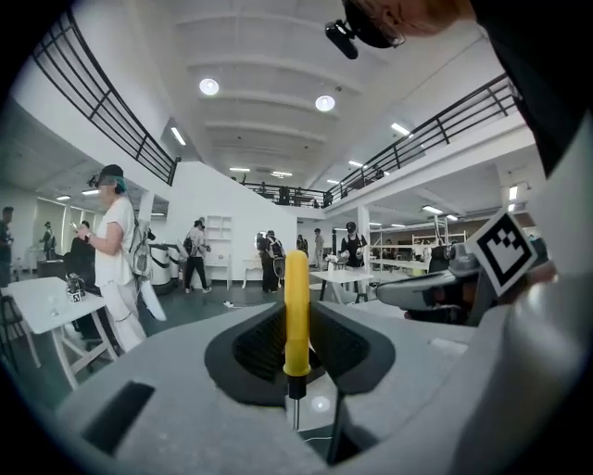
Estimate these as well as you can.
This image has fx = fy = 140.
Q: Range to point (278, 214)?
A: 14.2 feet
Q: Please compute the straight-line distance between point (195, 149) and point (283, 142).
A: 13.3 feet
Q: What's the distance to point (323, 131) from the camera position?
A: 18.1 feet
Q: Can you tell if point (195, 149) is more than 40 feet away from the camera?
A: no
